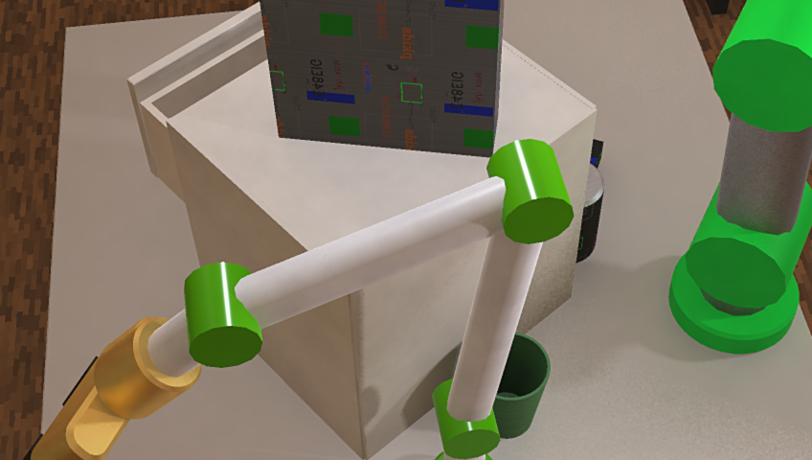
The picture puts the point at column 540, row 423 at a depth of 1.37 metres.
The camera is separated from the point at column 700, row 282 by 1.37 metres.
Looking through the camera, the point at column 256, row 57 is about 1.37 metres away.
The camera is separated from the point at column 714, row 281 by 1.36 metres.
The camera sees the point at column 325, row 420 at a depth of 1.37 metres.
